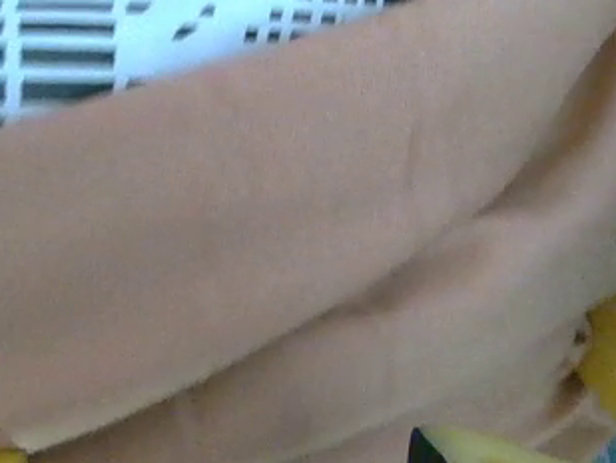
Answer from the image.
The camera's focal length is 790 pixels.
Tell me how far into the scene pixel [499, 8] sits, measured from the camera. 113 mm.
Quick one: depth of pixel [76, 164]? 88 mm.
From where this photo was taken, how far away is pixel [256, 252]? 100 mm.
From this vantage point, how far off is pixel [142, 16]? 94 mm.
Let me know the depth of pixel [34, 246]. 87 mm.
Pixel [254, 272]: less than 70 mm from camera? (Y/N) N.
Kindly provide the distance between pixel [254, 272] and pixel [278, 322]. 7 mm.
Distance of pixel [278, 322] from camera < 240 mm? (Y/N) Y.
